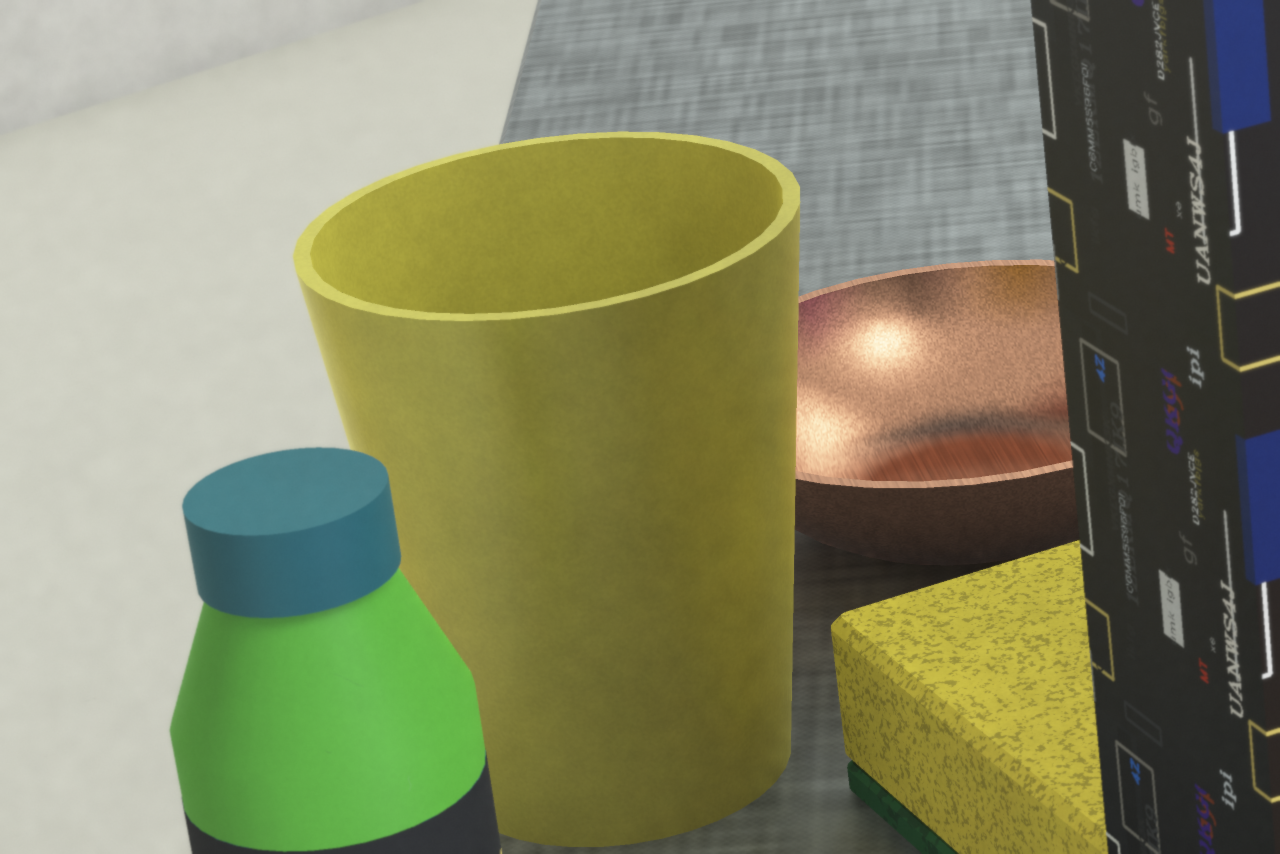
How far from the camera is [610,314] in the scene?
68.5cm

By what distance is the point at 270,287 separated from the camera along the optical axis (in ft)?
11.29

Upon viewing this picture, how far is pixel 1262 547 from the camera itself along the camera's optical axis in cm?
56.1

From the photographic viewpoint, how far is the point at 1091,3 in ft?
1.84

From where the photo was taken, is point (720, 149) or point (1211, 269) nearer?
point (1211, 269)

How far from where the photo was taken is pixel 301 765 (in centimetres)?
60.0

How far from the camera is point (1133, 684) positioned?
23.91 inches

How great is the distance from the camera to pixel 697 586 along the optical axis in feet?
2.35

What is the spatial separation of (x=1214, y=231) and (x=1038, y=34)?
0.05 m

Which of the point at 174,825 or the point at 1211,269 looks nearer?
the point at 1211,269

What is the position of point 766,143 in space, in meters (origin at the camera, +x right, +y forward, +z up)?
(0.032, 1.061, 0.071)

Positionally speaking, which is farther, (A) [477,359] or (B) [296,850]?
(A) [477,359]

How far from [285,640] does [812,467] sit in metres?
0.27

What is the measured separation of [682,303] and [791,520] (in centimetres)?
6.3

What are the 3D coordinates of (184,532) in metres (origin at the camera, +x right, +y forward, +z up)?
(-0.325, 3.010, -0.075)

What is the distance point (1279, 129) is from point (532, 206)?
246 mm

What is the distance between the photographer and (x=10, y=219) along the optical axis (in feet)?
12.06
